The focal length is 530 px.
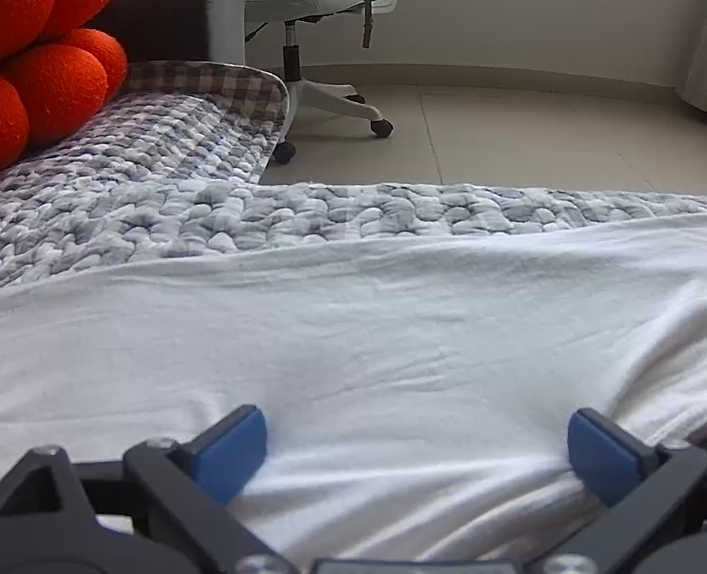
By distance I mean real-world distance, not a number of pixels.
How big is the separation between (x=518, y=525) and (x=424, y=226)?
16.5cm

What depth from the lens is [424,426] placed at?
14.8 cm

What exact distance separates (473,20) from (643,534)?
7.199ft

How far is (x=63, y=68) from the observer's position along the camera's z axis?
44.0 cm

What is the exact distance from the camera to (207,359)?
17.6cm

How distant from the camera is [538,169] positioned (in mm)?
1345

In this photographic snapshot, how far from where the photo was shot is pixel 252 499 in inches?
4.99

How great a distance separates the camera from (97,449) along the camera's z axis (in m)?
0.141

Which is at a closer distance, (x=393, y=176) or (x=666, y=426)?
(x=666, y=426)

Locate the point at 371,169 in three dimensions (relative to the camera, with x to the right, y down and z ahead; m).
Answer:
(0.043, -0.303, 1.344)

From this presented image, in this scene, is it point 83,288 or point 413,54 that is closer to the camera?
point 83,288

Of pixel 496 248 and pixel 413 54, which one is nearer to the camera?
pixel 496 248

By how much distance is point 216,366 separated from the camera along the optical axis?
173 millimetres

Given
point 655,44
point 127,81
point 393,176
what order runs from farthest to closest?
point 655,44 → point 393,176 → point 127,81

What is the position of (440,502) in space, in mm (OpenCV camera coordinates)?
(21, 54, 124)

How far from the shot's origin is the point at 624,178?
1309 millimetres

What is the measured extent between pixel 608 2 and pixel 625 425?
7.450 ft

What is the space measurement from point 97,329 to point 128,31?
1.913ft

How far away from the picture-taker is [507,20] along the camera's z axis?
74.24 inches

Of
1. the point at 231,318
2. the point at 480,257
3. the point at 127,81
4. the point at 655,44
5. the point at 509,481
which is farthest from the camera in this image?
the point at 655,44

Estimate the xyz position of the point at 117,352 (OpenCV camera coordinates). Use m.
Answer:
(-0.086, 0.023, 0.176)

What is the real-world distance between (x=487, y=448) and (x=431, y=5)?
211.4 cm

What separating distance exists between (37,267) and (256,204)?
123mm
